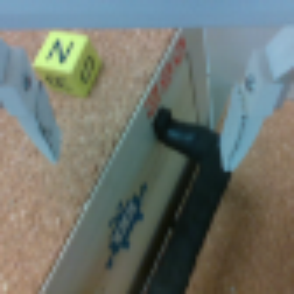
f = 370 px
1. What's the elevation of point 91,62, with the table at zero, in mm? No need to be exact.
16
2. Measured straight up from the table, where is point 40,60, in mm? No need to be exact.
34
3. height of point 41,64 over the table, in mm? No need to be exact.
34
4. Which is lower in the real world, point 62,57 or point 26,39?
point 26,39
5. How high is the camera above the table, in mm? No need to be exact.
238
